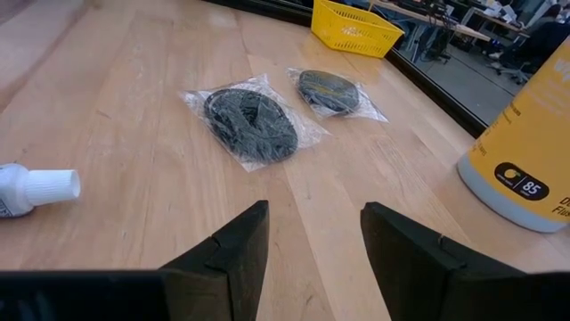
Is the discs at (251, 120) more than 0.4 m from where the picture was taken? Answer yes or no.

No.

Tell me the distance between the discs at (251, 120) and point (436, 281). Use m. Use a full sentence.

Measured in 3D, the distance from the discs at (251, 120) to point (436, 281) is 0.212 m.

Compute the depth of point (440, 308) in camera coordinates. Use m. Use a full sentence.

The distance from the camera to point (440, 308) is 0.061 m.

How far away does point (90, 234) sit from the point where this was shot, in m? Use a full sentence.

Point (90, 234) appears at a camera distance of 0.145 m.

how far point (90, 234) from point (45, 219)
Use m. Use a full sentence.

The real-world distance between point (90, 234) and point (45, 219) is approximately 0.023 m.

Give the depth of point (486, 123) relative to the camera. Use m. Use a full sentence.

The z-distance from the camera to point (486, 123) is 0.400 m.

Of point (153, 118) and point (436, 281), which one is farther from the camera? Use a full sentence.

In this photo, of point (436, 281) and point (153, 118), the more distant one is point (153, 118).

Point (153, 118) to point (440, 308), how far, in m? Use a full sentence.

Going straight from point (153, 118) to point (440, 308) covers 0.228 m.

